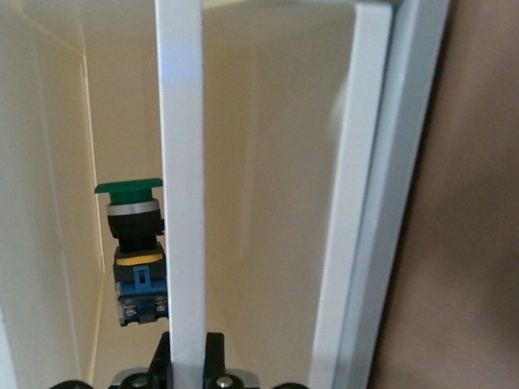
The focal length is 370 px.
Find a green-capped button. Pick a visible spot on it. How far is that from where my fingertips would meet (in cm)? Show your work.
Where the fingertips would meet: pixel (192, 367), depth ≈ 16.4 cm
Green-capped button: pixel (136, 246), depth ≈ 22.4 cm
Forward = object depth - fingertip depth = 22.4 - 16.4 = 6.0 cm
Right of the fingertips ≈ -3.7 cm
Down from the fingertips ≈ -5.1 cm
Total distance = √(forward² + right² + down²) = √(6.0² + (-3.7)² + (-5.1)²) = 8.7 cm
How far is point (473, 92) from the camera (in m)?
0.12
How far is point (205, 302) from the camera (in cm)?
11.7
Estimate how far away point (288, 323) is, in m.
0.20
